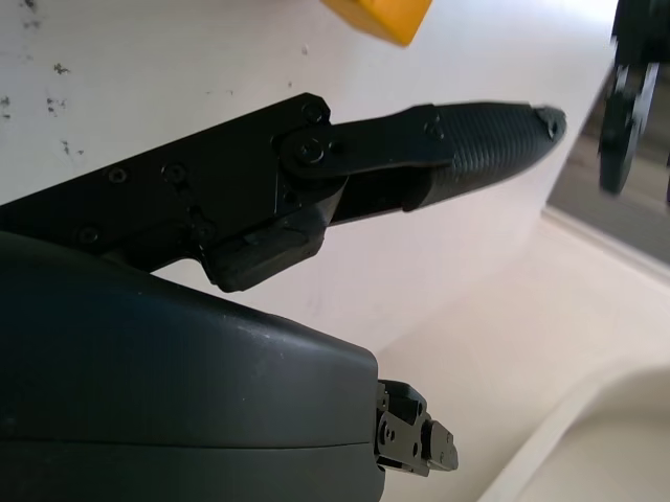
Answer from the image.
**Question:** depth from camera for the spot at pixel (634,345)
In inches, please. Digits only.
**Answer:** 27.2

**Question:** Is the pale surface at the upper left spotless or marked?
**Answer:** Marked with dark specks

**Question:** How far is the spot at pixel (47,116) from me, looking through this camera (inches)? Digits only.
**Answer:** 8.2

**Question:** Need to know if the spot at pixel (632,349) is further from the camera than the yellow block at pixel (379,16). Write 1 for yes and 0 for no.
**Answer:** 1

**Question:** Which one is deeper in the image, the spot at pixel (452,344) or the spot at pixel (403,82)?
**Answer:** spot at pixel (452,344)

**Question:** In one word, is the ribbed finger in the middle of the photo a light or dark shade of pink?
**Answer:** Black

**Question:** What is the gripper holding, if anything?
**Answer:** The gripper doesn't appear to be holding anything.

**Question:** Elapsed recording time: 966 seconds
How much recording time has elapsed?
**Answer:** The elapsed recording time is 966 seconds.

